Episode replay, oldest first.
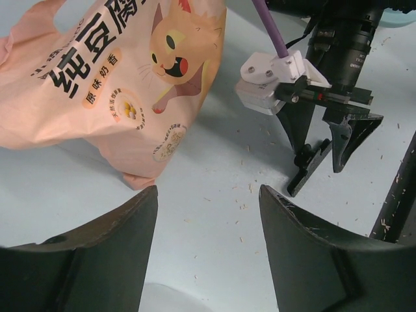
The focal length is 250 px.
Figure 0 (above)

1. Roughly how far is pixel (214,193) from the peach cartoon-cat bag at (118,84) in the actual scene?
Estimated: 7.6 in.
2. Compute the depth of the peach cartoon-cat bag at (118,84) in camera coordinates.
Looks like 8.2 in.
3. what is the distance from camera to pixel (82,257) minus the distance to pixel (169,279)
About -10.3 in.
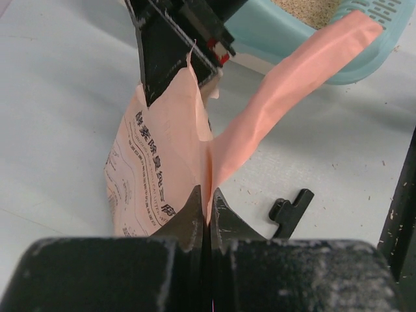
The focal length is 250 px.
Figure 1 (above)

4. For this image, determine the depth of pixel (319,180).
Around 15.5 in.
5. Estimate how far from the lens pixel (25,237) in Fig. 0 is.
It's roughly 11.9 in from the lens.
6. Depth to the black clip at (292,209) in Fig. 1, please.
Depth: 14.7 in.
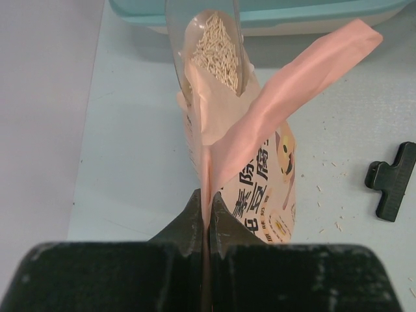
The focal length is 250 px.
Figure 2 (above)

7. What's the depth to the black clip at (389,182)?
Its depth is about 12.3 in.
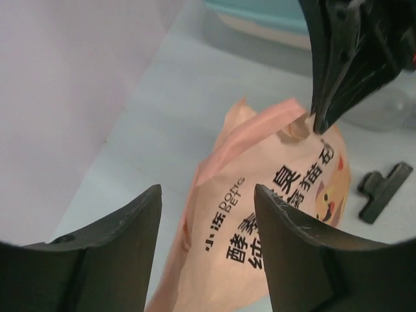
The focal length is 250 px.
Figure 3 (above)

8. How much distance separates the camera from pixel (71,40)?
I'd say 18.6 in.
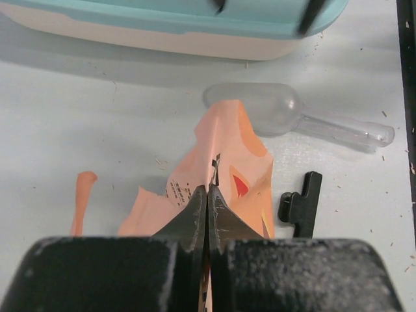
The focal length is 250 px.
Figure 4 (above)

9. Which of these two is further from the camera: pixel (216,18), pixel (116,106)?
Probably pixel (116,106).
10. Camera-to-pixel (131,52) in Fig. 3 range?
That's 22.9 in.
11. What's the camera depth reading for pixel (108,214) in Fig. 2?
I'd estimate 19.9 in.
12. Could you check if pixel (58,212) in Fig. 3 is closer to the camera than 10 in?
Nope
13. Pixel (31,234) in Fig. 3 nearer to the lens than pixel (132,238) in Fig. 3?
Nope
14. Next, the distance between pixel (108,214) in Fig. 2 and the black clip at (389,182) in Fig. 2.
18.8 in
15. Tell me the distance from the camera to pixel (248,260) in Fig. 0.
Pixel (248,260) in Fig. 0 sits about 13.5 in away.
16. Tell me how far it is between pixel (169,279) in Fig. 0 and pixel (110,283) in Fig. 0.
Around 10.6 in.
